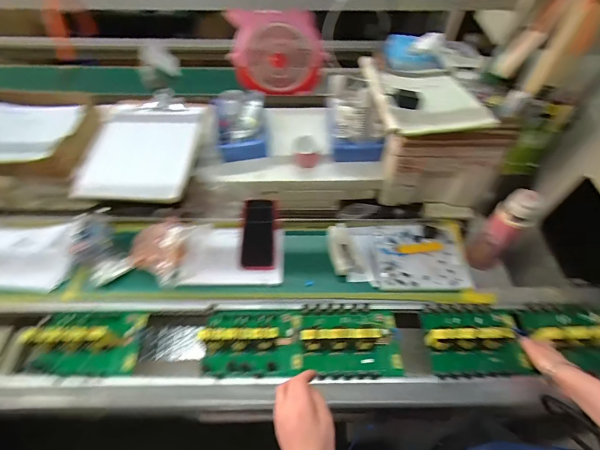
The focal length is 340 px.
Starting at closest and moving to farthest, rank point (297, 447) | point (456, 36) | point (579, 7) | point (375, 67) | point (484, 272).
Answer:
point (297, 447) → point (579, 7) → point (375, 67) → point (484, 272) → point (456, 36)

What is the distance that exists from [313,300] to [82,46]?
110.4cm

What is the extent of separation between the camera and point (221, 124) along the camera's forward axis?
0.839 m

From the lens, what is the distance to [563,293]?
684 mm

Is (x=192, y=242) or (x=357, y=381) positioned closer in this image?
(x=357, y=381)

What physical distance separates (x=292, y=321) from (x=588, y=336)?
0.527 m

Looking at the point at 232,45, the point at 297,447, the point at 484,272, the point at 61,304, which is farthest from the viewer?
the point at 232,45

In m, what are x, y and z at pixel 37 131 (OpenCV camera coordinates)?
(-0.631, -0.226, 0.810)

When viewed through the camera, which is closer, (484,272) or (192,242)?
(192,242)

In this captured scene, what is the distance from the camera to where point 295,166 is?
0.829 meters

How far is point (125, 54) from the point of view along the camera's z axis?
3.539 ft

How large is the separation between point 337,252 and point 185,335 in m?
0.373

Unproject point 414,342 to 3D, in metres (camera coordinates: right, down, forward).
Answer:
(0.257, 0.262, 0.755)

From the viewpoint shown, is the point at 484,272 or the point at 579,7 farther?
the point at 484,272

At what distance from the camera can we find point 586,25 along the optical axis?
0.571 m

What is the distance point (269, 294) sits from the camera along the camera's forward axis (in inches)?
26.47

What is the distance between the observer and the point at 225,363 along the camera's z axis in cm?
59.4

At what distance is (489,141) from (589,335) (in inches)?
15.71

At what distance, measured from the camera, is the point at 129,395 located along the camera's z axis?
1.838 ft

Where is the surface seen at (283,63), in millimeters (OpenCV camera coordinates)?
(-46, -442, 922)

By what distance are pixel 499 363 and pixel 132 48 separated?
1.283m

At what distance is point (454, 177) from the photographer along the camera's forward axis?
2.623 feet

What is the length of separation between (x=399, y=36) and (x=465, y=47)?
152 millimetres
